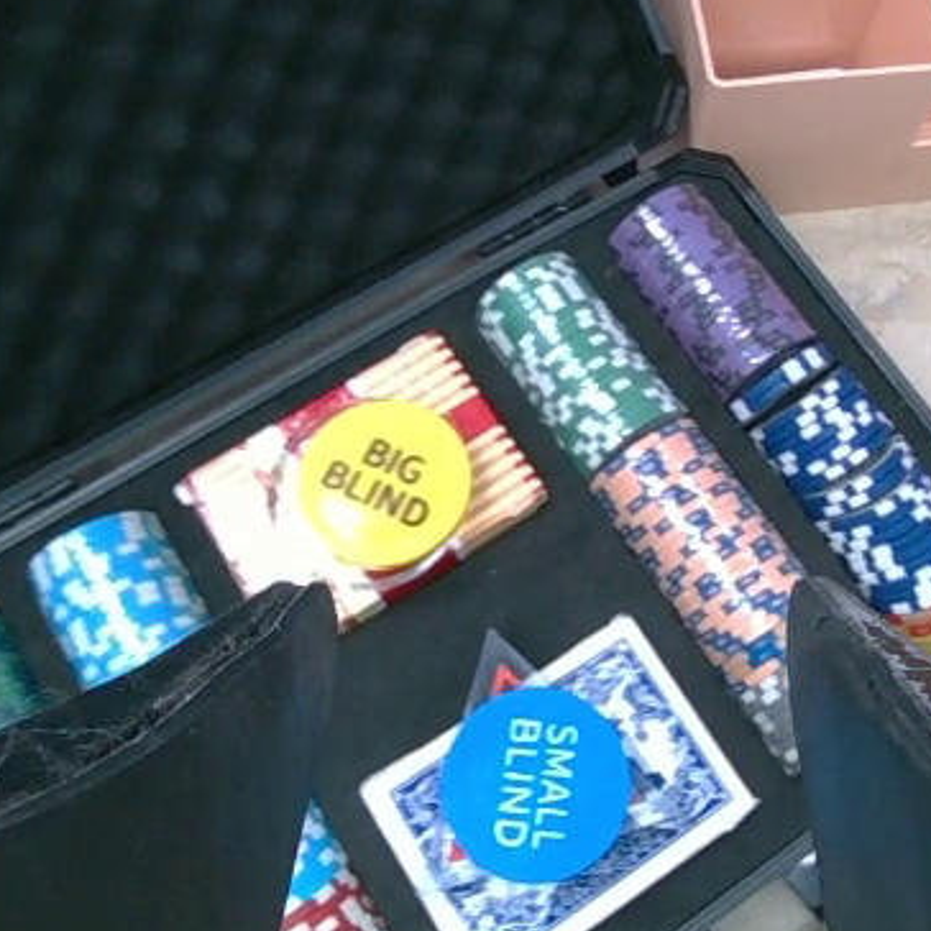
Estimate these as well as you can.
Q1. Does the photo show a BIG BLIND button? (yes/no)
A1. Yes.

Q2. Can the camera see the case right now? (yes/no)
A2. Yes.

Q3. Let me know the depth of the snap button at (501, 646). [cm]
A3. This image doesn't seem to have a snap button in it.

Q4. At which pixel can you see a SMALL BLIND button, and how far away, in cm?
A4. (535, 781), 29 cm

